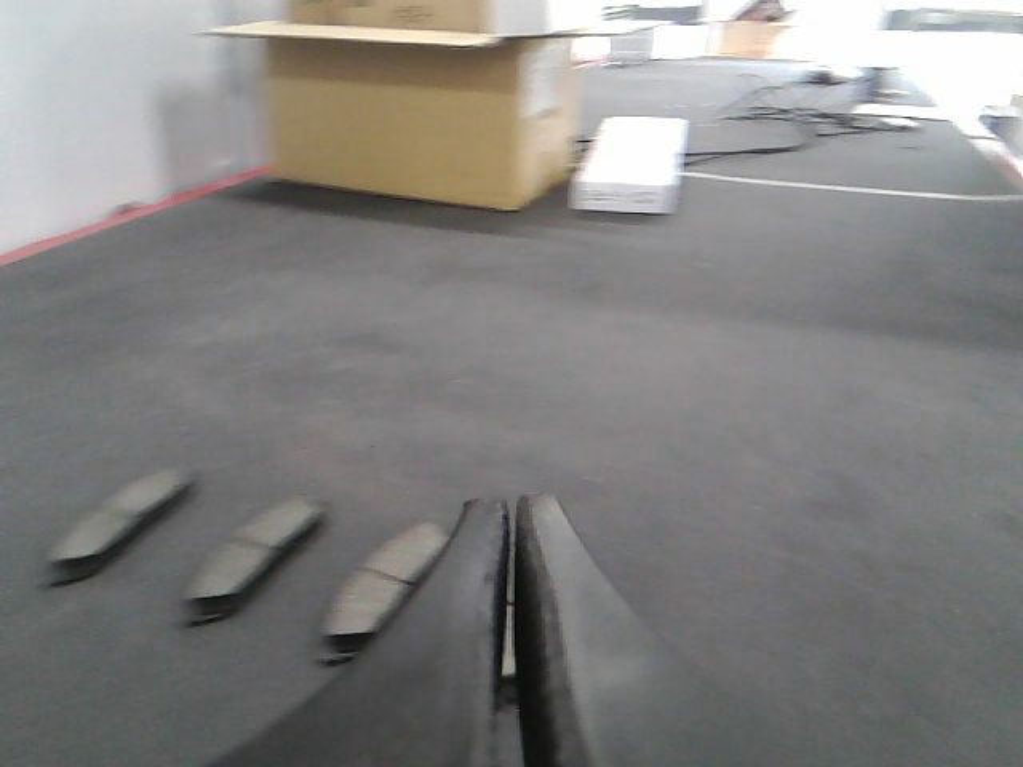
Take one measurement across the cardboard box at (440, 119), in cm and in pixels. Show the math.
True span ~ 49.8 cm
Opposite edges: (270, 111), (573, 126)
Span in the image = sqrt((573 - 270)**2 + (126 - 111)**2) = 303 px
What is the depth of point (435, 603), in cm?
9.1
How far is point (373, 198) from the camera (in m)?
1.265
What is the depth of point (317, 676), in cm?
41.2
